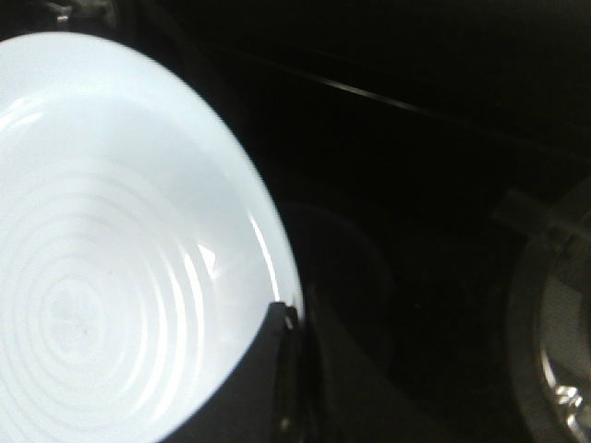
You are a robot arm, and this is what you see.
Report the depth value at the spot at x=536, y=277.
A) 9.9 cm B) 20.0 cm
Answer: B
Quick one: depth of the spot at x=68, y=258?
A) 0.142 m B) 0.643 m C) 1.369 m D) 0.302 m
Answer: A
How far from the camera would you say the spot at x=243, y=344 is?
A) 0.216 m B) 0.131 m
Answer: B
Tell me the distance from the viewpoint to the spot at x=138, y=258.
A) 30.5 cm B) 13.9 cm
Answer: B
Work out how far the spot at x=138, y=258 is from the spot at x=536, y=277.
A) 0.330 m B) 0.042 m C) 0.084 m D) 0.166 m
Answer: D
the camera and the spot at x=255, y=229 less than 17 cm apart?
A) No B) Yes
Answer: B
